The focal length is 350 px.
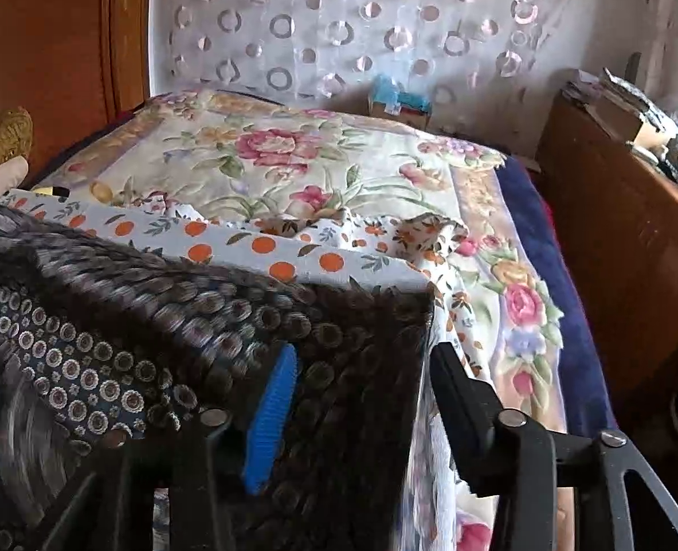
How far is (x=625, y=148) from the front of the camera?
1.04 m

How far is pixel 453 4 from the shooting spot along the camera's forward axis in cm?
137.5

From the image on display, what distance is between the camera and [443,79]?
1.69 metres

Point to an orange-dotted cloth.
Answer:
(262,243)

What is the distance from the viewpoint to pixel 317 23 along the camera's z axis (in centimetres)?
155.8

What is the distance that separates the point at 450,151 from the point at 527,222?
0.45 meters

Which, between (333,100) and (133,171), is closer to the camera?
(133,171)

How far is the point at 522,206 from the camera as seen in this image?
1.02 m

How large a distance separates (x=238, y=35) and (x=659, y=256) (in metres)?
2.26

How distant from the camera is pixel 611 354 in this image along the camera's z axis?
100.4cm

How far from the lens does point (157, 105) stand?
117.4 centimetres

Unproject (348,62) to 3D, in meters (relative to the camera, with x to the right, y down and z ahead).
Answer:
(0.037, -1.163, 1.709)

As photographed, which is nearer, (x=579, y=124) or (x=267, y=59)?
(x=579, y=124)

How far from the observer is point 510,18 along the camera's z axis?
1.34 metres

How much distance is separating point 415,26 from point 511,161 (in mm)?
934

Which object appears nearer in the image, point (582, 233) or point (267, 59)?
point (582, 233)

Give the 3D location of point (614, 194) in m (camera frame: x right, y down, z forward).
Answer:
(1.122, -0.325, 1.111)

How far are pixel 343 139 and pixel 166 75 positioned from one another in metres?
1.50
